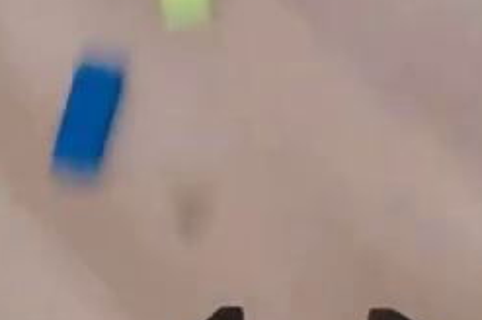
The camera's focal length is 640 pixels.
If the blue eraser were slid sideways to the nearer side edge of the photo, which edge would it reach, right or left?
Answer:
Left
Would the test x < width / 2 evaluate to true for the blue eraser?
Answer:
Yes
